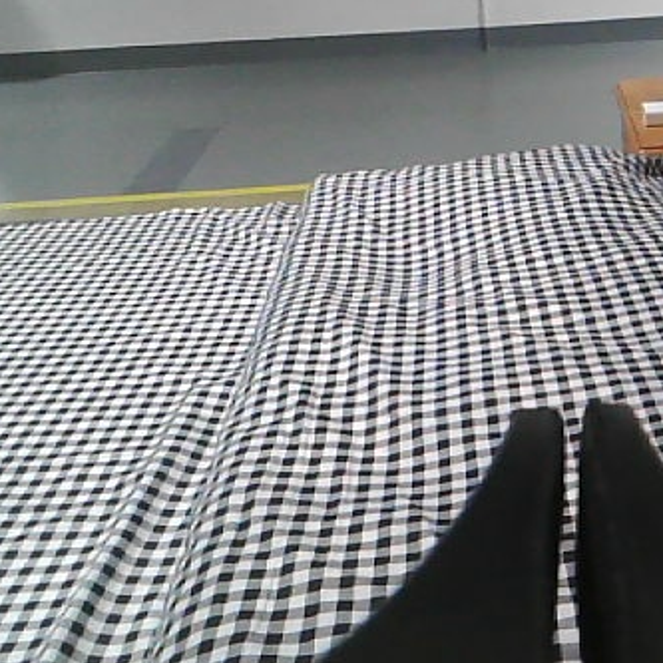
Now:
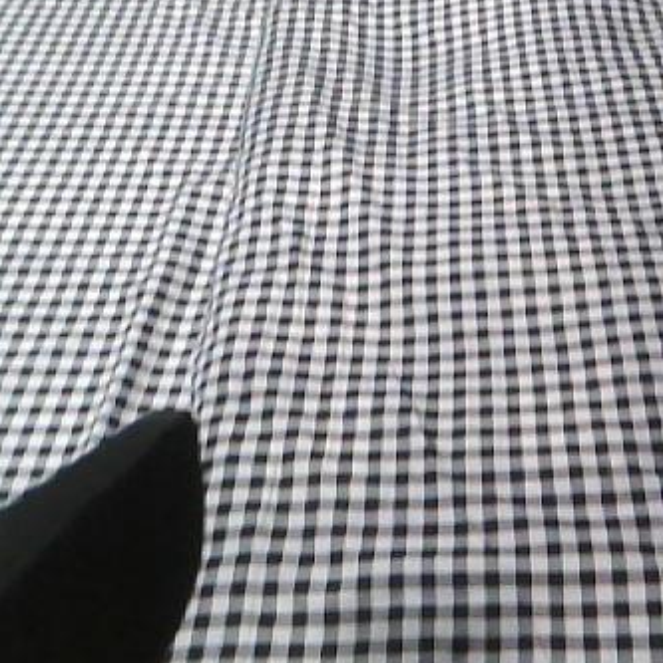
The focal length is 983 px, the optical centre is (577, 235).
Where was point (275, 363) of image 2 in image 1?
[277, 494]
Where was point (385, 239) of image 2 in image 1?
[394, 387]
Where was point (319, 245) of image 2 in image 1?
[327, 400]
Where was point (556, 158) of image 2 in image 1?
[563, 313]
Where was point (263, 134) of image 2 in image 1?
[275, 324]
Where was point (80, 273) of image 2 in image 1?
[79, 467]
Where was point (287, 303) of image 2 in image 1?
[292, 447]
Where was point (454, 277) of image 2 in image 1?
[465, 407]
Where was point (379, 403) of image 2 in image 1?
[387, 517]
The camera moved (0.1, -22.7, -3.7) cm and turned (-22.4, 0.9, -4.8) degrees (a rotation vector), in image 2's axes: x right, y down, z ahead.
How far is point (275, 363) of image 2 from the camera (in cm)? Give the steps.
Match in image 1: (277, 494)
Lens distortion: small
Without the rotation = (277, 494) rotated by (22.4, -0.9, 4.8) degrees = (262, 78)
Parallax in y = 78 - 363 = -285 px
Pixels from centre = 78 - 235 = -157 px
Depth = (focal length * move down - pixels from centre * move ahead) / parallax = (983 * (-22.7) - (-157) * (-3.7)) / (-285) = (-22314.1 - 580.9) / (-285) = -22895 / (-285) = 80.3 cm
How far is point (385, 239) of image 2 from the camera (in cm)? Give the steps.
Match in image 1: (394, 387)
Lens distortion: small
Without the rotation = (394, 387) rotated by (22.4, -0.9, 4.8) degrees = (378, -20)
Parallax in y = -20 - 239 = -259 px
Pixels from centre = -20 - 235 = -255 px
Depth = (focal length * move down - pixels from centre * move ahead) / parallax = (983 * (-22.7) - (-255) * (-3.7)) / (-259) = (-22314.1 - 943.5) / (-259) = -23257.6 / (-259) = 89.8 cm
